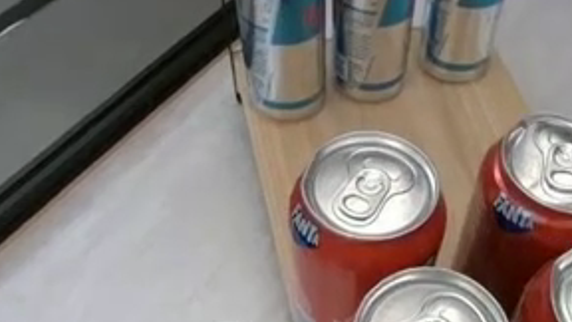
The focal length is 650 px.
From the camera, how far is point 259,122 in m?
0.445

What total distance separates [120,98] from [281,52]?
15.0cm

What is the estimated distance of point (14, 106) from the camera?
1.825 m

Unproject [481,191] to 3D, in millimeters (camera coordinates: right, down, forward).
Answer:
(80, 12, 255)

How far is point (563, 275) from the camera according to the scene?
0.218 meters

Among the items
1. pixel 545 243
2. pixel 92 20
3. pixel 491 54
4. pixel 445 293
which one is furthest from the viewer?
pixel 92 20

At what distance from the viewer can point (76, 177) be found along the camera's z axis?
0.474m

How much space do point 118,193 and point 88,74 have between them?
1.522 metres

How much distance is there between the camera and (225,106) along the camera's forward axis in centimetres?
51.8

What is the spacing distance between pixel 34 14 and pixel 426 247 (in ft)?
6.724

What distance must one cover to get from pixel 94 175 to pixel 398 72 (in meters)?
0.223

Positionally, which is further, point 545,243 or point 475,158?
point 475,158

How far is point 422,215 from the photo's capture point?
239 millimetres

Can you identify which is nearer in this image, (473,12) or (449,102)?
(473,12)

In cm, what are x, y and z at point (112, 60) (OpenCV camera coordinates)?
(-47.6, -27.4, 194.5)

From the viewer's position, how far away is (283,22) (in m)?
0.386

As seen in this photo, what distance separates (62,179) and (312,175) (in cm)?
26.5

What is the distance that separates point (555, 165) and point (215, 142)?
0.291m

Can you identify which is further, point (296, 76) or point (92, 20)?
point (92, 20)

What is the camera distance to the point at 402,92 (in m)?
0.463

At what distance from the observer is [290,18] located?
38.4cm

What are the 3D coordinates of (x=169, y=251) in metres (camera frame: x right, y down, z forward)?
(-0.074, 0.060, 0.431)

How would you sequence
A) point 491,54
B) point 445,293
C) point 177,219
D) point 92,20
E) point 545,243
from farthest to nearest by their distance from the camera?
point 92,20
point 491,54
point 177,219
point 545,243
point 445,293
